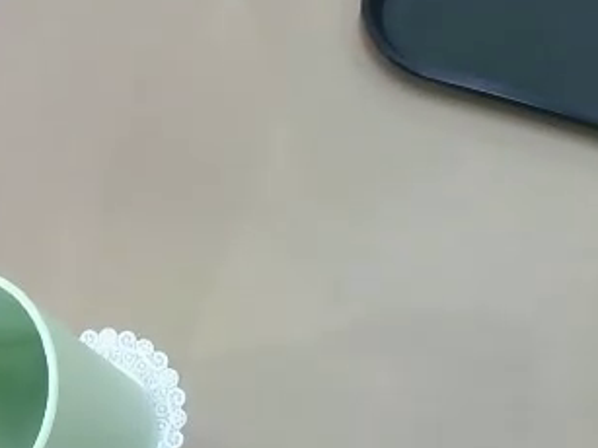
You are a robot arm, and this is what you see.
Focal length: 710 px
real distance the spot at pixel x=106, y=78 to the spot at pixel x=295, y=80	0.13 m.
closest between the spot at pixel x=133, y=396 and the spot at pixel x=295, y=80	The spot at pixel x=133, y=396.
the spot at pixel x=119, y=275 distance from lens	0.40 m.
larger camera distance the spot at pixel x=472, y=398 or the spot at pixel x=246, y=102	The spot at pixel x=246, y=102.
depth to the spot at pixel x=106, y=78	0.45 m.
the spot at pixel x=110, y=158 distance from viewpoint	0.43 m.
